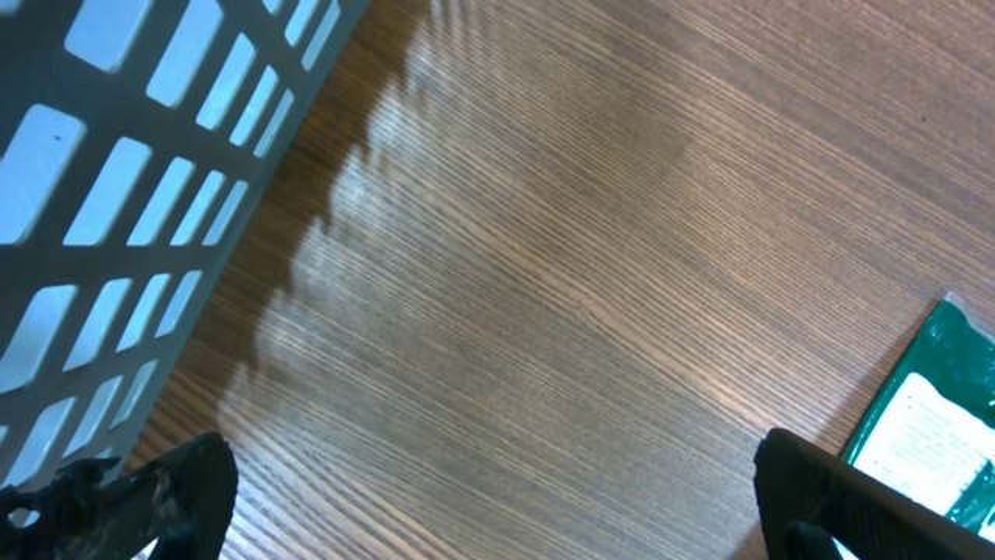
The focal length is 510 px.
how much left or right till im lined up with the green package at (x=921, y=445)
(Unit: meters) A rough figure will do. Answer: Right: 0.20 m.
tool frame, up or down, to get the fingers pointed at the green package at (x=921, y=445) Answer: Down.
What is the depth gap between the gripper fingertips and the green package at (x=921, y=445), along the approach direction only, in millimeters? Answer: Roughly 108 mm.
